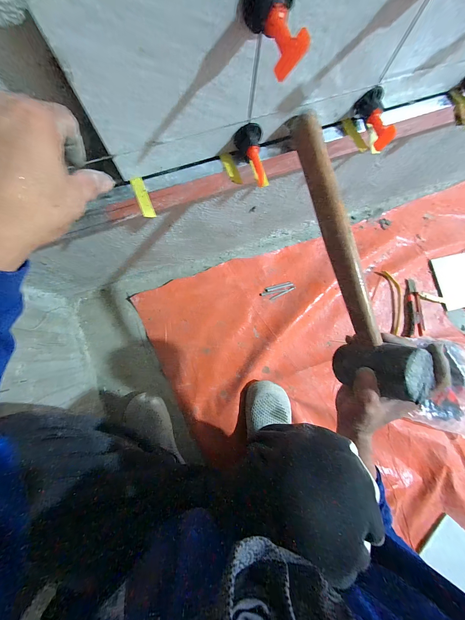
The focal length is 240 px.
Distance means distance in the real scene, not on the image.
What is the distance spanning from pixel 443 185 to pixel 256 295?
0.650 meters

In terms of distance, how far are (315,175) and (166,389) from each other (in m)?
0.563

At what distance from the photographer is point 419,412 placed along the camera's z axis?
0.617m

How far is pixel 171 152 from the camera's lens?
25.5 centimetres

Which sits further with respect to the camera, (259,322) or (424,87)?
(259,322)

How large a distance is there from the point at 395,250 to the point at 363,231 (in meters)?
0.107

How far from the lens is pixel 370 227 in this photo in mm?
720

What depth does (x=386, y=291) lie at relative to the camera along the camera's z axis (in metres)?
0.683

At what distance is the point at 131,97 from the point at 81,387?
21.52 inches

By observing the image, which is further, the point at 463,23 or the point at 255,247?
the point at 255,247

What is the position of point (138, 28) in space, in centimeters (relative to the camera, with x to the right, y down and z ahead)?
(-6.3, -18.7, 15.7)

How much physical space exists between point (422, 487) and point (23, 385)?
943 millimetres

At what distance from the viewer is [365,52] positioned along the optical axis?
23.3 centimetres

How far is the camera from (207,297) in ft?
2.126

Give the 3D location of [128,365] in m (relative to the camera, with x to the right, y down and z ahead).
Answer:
(-0.278, 0.148, 0.613)

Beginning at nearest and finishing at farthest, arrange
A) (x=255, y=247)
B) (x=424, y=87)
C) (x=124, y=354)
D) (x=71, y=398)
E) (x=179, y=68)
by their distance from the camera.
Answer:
(x=179, y=68)
(x=424, y=87)
(x=71, y=398)
(x=124, y=354)
(x=255, y=247)

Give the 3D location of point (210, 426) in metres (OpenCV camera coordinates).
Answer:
(-0.058, 0.302, 0.604)

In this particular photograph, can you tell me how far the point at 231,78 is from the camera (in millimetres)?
210

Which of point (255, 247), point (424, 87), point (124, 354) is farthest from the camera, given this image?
point (255, 247)

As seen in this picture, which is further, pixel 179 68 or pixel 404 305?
pixel 404 305

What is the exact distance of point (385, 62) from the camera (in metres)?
0.250

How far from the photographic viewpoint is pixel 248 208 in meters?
0.481

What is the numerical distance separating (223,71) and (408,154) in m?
0.482
